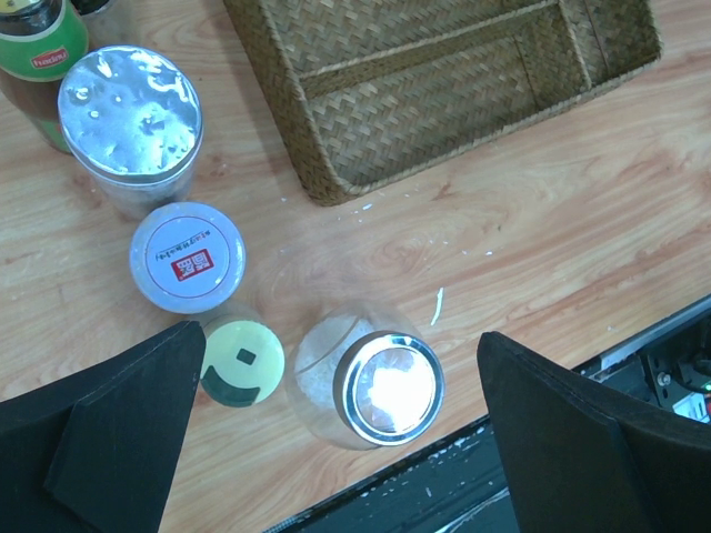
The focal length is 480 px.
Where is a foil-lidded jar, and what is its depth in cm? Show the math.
Position in the image: (129, 102)
Opposite edges: (83, 167), (190, 83)
Span in the image = sqrt((190 - 83)**2 + (167 - 83)**2) = 136 px
Real span ~ 5.7 cm
Distance from the camera = focal length * real span / span in the image = 480 * 5.7 / 136 = 20.1 cm
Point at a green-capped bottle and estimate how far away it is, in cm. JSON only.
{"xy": [31, 30], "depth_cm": 17.7}
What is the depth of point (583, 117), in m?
0.479
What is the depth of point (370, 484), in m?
0.402
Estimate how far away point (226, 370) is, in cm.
25.4
